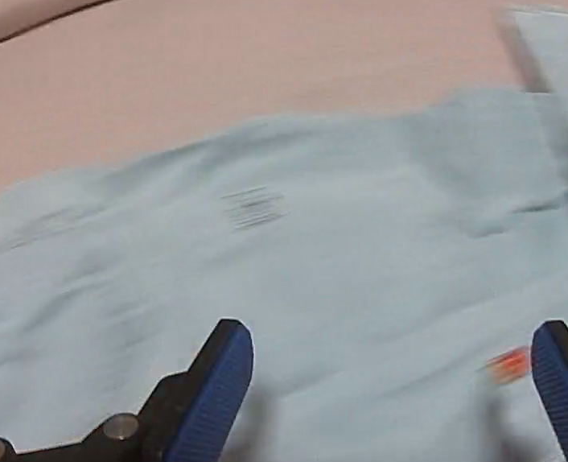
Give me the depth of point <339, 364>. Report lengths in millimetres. 164 mm, roughly.
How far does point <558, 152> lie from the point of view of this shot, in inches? Roughly 9 in from the viewpoint.
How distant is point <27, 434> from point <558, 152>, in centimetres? They're about 27 cm apart.
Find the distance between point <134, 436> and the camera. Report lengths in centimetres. Estimated at 8 cm.
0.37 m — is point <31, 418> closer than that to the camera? Yes.
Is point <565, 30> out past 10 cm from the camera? Yes.
